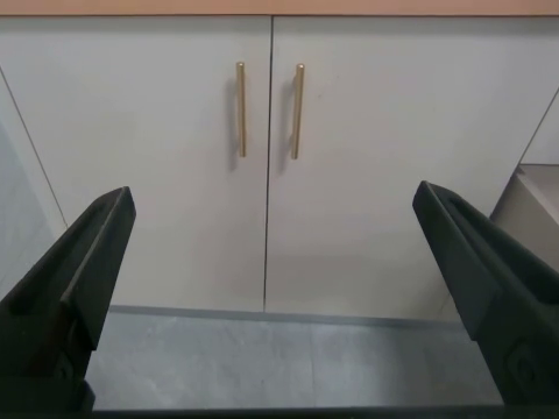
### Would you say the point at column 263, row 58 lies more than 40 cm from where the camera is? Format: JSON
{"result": true}

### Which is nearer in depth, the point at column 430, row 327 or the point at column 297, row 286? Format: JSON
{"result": "point at column 297, row 286"}

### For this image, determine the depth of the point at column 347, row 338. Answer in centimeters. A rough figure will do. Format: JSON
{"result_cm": 100}

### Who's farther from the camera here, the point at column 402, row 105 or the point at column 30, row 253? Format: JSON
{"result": "point at column 30, row 253"}

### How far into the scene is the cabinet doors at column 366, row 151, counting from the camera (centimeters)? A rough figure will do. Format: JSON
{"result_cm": 63}

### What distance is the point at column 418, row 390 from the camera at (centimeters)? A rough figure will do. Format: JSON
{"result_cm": 91}

